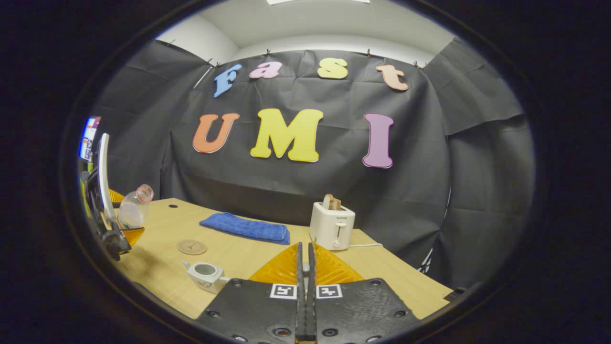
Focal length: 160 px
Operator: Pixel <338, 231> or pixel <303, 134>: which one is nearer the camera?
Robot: Pixel <338, 231>.
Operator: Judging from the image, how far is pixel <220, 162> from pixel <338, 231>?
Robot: 69.3 cm.
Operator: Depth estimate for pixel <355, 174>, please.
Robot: 70.8 cm.
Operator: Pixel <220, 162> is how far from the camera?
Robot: 74.1 cm.
